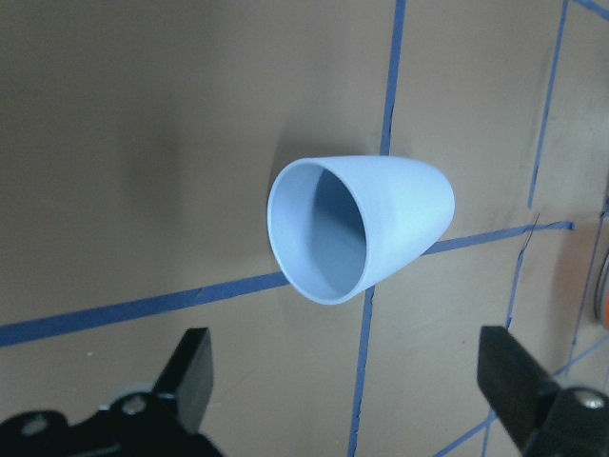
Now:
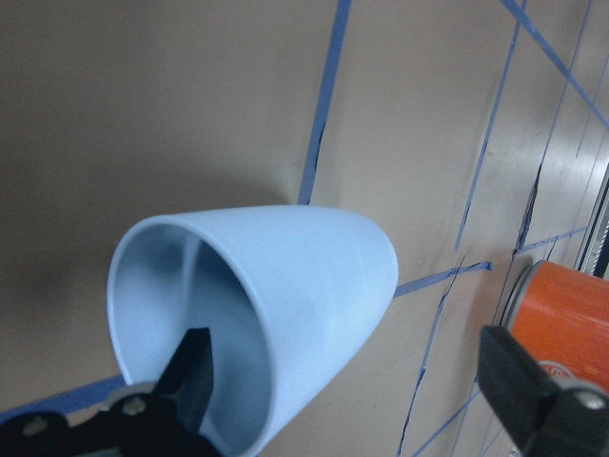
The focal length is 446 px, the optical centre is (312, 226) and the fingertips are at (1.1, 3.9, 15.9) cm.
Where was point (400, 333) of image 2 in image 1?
[480, 279]
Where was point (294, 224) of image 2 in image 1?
[380, 165]
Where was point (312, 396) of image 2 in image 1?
[393, 266]
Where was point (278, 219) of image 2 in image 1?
[370, 162]
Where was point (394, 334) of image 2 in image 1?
[474, 279]
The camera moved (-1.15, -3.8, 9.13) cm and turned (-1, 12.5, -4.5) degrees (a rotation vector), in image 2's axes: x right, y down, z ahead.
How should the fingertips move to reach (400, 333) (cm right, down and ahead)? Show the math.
Match in image 1: (480, 279)
Lens distortion: small
With the camera's turn undone = (480, 279) rotated by (1, -12.5, 4.5) degrees = (372, 277)
Shift in y = 277 - 333 = -56 px
Pixels from centre = 277 - 226 = 51 px
Depth = (focal length * move down - pixels from centre * move ahead) / shift = (446 * (-3.8) - 51 * 9.13) / (-56) = (-1694.8 - 465.63) / (-56) = -2160.43 / (-56) = 38.6 cm
Right of the camera = (x - centre x) * depth / focal length = (400 - 312) * 38.6 / 446 = 7.6 cm
Down from the camera = (y - centre y) * depth / focal length = (333 - 226) * 38.6 / 446 = 9.3 cm
Offset = (right, down, depth) - fingertips = (7.6, 9.3, 38.6) - (1.1, 3.9, 15.9) = (6.5, 5.4, 22.7) cm
Is that point where the fingertips would close? no
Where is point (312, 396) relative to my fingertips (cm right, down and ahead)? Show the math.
Match in image 1: (393, 266)
Lens distortion: small
With the camera's turn undone = (393, 266) rotated by (1, -12.5, 4.5) degrees = (292, 260)
Shift in y = 260 - 396 = -136 px
Pixels from centre = 260 - 226 = 34 px
Depth = (focal length * move down - pixels from centre * move ahead) / shift = (446 * (-3.8) - 34 * 9.13) / (-136) = (-1694.8 - 310.42) / (-136) = -2005.22 / (-136) = 14.7 cm
Right of the camera = (x - centre x) * depth / focal length = (312 - 312) * 14.7 / 446 = 0.0 cm
Down from the camera = (y - centre y) * depth / focal length = (396 - 226) * 14.7 / 446 = 5.6 cm
Offset = (right, down, depth) - fingertips = (0.0, 5.6, 14.7) - (1.1, 3.9, 15.9) = (-1.1, 1.7, -1.2) cm
Is that point where the fingertips would close? maybe
